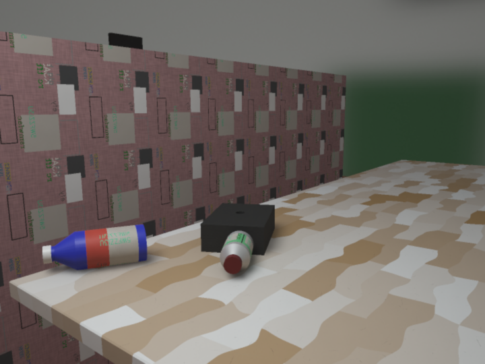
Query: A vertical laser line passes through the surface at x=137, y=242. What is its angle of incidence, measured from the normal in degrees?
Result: 69
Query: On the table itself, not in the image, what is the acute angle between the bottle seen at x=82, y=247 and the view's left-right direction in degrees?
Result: 22
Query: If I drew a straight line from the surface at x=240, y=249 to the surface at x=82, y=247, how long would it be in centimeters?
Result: 27.1
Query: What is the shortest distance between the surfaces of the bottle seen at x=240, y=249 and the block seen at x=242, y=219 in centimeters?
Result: 1.6
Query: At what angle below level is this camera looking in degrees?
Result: 10
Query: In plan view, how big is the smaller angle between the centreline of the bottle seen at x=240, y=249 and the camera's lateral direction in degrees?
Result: 84
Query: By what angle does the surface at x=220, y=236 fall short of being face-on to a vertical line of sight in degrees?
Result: 90
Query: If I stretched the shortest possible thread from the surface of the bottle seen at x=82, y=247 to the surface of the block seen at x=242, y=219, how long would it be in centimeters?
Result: 11.0
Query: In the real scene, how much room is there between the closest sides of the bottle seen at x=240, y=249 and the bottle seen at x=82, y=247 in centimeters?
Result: 13.5
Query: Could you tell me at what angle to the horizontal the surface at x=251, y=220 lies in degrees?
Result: 0
